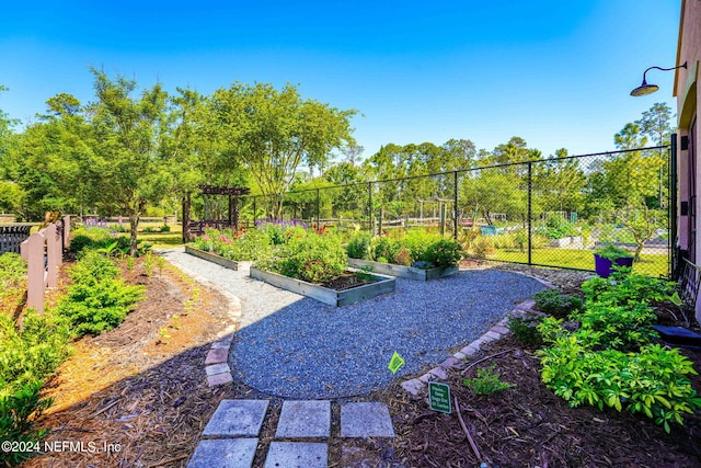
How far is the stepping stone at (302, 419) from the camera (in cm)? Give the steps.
Edge pixels: (279, 419), (330, 419)
True size: about 30.6 cm
Apparent size = 330 - 279 = 51 px
Focal length: about 310 px
Depth = focal length * true size / apparent size = 310 * 30.6 / 51 = 186.0 cm
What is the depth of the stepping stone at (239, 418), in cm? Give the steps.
Edge pixels: (202, 436), (268, 401)
True size: about 44.5 cm
Apparent size = sqrt((268 - 202)^2 + (436 - 401)^2) = 75 px
Depth = focal length * true size / apparent size = 310 * 44.5 / 75 = 183.9 cm
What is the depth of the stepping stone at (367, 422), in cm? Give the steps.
Edge pixels: (340, 420), (391, 420)
True size: about 30.4 cm
Apparent size = 391 - 340 = 51 px
Depth = focal length * true size / apparent size = 310 * 30.4 / 51 = 184.8 cm
